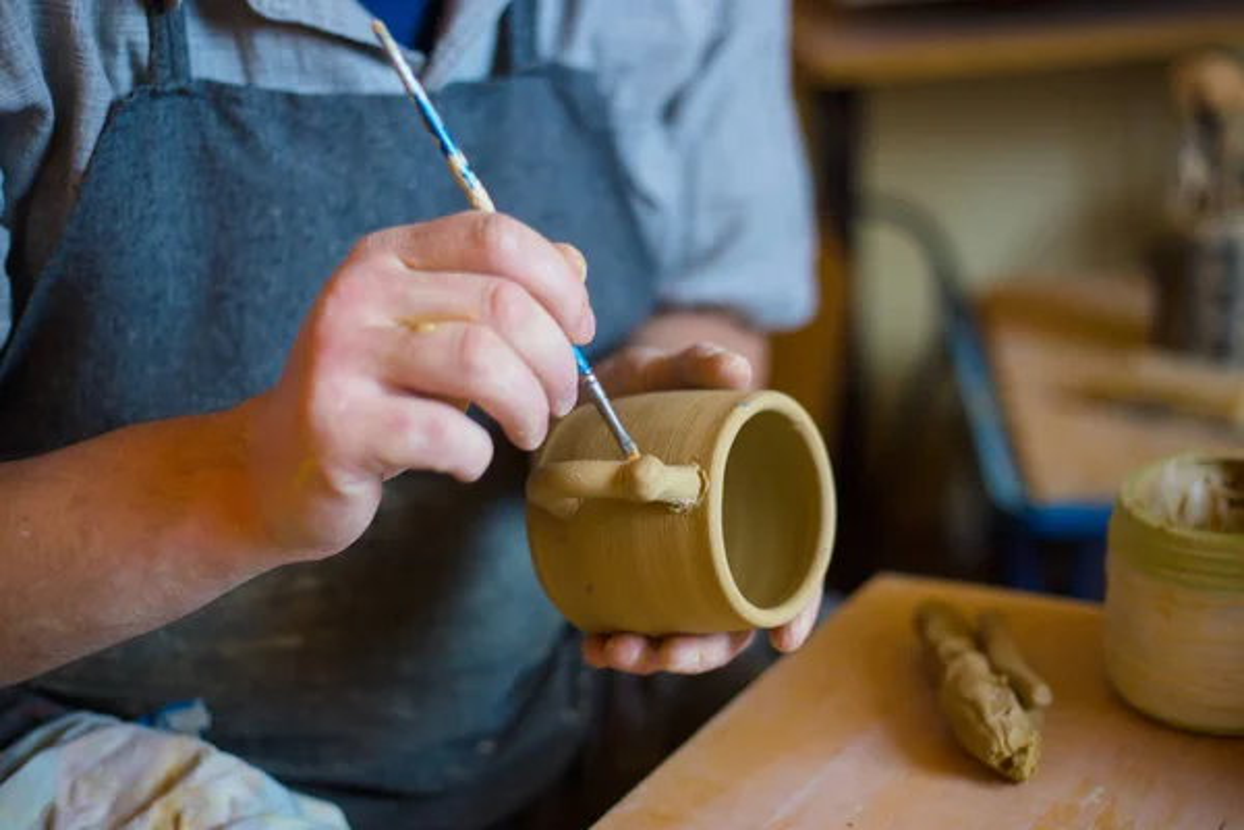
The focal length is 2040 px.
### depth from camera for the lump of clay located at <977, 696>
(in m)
0.695 metres

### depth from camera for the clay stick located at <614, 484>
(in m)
0.657 metres

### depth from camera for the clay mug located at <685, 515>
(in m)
0.664 metres

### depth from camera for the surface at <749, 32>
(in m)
0.944 metres

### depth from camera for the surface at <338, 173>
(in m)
0.779 metres

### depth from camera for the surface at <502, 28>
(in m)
0.828 metres

